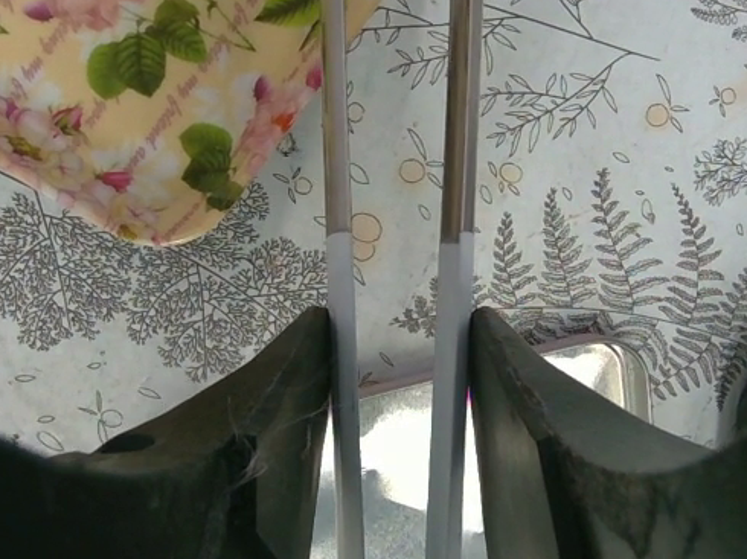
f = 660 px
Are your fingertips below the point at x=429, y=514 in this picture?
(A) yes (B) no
B
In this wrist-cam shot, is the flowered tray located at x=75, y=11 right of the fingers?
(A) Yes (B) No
B
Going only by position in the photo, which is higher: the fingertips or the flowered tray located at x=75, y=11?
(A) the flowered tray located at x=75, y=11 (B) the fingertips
A
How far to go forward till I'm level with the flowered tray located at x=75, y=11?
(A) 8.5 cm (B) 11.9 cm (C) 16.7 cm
A
